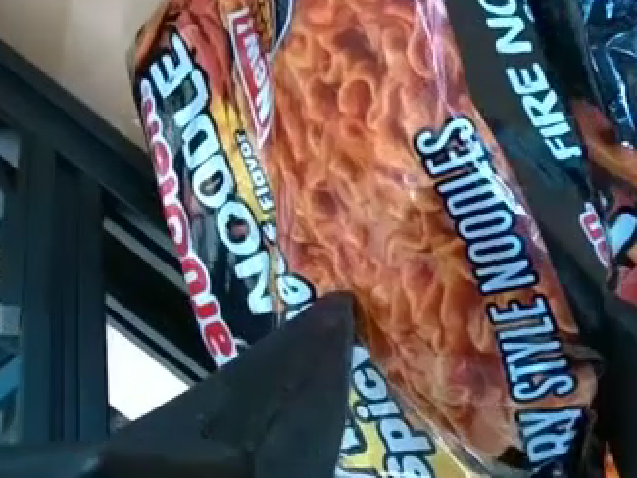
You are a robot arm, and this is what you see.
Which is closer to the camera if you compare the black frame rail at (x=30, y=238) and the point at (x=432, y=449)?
the point at (x=432, y=449)

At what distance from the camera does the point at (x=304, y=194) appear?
about 4.2 in

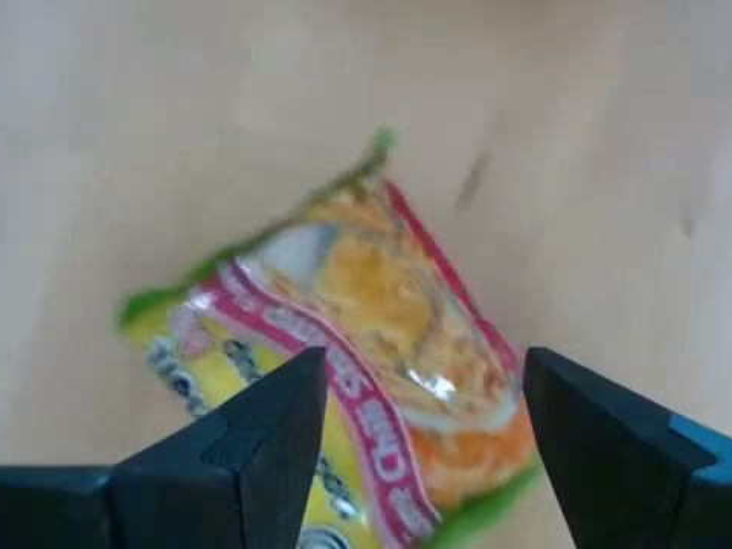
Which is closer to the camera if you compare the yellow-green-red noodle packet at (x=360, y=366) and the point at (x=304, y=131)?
the yellow-green-red noodle packet at (x=360, y=366)

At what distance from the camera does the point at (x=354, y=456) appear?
about 5.9 in

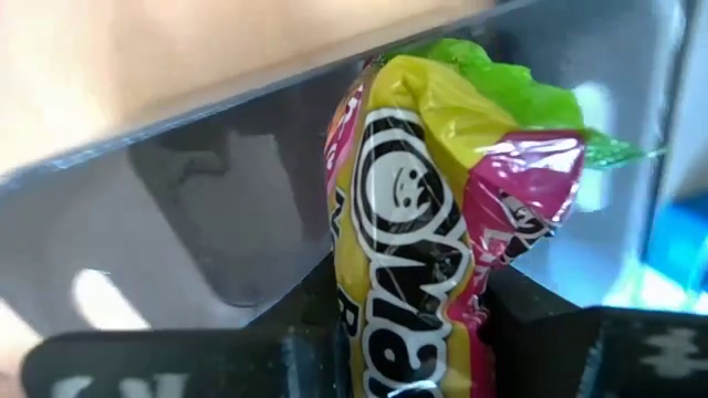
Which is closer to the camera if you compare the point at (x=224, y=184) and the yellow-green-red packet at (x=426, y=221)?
the yellow-green-red packet at (x=426, y=221)

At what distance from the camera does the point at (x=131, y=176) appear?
about 6.3 in

